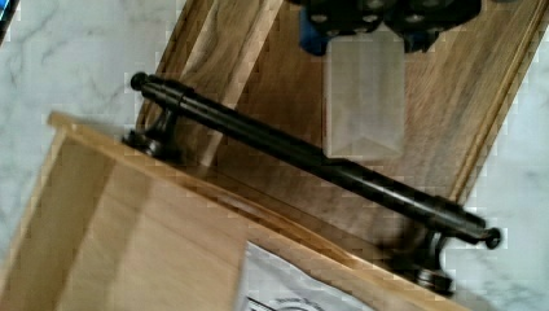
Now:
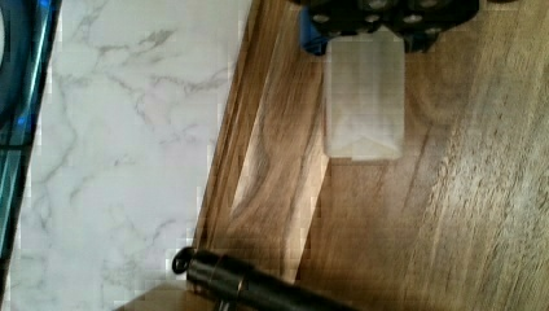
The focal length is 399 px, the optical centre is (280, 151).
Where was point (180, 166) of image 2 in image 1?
[144, 40]
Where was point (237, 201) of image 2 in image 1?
[187, 69]
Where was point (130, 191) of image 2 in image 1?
[96, 56]
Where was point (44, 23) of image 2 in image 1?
out of view
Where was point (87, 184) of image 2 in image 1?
[59, 47]
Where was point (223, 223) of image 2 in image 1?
hidden
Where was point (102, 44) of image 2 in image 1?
out of view
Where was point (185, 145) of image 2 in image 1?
[151, 24]
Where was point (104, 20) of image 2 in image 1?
out of view
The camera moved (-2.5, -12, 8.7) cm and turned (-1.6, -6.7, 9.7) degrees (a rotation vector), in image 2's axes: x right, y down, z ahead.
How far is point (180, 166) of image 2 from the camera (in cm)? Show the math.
Match in image 1: (144, 40)
Lens distortion: small
Corrected for the turn = (144, 40) rotated by (1.6, 6.7, -9.7) degrees = (176, 52)
Shift in y = 52 - 166 = -114 px
Pixels from centre = 52 - 151 = -99 px
Depth = (focal length * move down - pixels from centre * move ahead) / shift = (399 * (-12) - (-99) * 8.7) / (-114) = (-4788 - (-861.3)) / (-114) = -3926.7 / (-114) = 34.4 cm
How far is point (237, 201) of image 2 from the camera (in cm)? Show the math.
Match in image 1: (187, 69)
Lens distortion: small
Corrected for the turn = (187, 69) rotated by (1.6, 6.7, -9.7) degrees = (221, 72)
Shift in y = 72 - 201 = -129 px
Pixels from centre = 72 - 151 = -79 px
Depth = (focal length * move down - pixels from centre * move ahead) / shift = (399 * (-12) - (-79) * 8.7) / (-129) = (-4788 - (-687.3)) / (-129) = -4100.7 / (-129) = 31.8 cm
